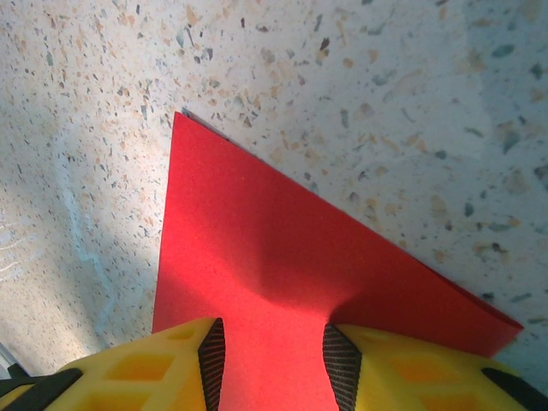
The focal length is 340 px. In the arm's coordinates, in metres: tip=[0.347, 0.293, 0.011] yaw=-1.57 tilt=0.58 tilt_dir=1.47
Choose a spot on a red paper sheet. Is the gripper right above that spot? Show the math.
Red paper sheet: at (258, 254)
Where the gripper would land: (290, 322)
Gap right in the image ≈ -0.011 m
Gap up in the image ≈ 0.019 m
Image right, in the arm's axes = (cos(yaw), sin(yaw)) = (cos(-1.57), sin(-1.57)) = (0.001, -1.000)
Image up, in the arm's axes = (-sin(yaw), cos(yaw)) = (1.000, 0.001)
Move = gap right · image right + gap up · image up = -0.011 · (0.001, -1.000) + 0.019 · (1.000, 0.001) = (0.019, 0.011) m
Target = tip + move = (0.347, 0.293) + (0.019, 0.011) = (0.366, 0.304) m
Distance to move = √(0.019² + 0.011²) = 0.022 m
Lined up (within 0.02 m)? 0.022 ≥ 0.02, so no
